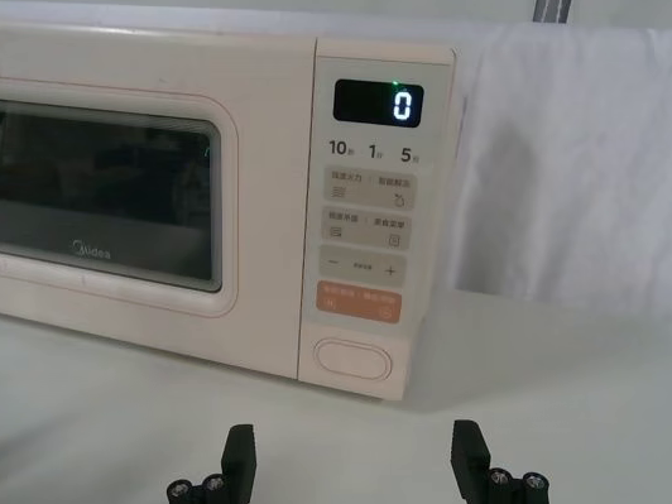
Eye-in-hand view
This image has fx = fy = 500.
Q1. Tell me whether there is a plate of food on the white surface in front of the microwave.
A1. No, there isn't.

Q2. Taking 20 cm as the threshold, is the surface at column 302, row 461 beyond it from the camera?
A2. yep

Q3. is the camera less than 10 cm away from the surface at column 23, row 430
A3. nope

Q4. So how far is the surface at column 302, row 461 from the button seen at column 355, row 356? Tell me briefly.
A4. Around 8.1 cm, point to point.

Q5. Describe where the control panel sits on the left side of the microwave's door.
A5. The control panel is actually to the right of the microwave's door.

Q6. Range to the button seen at column 355, row 356? Tell me briefly.
A6. 35.6 cm or so.

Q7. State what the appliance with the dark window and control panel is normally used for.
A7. Heating food

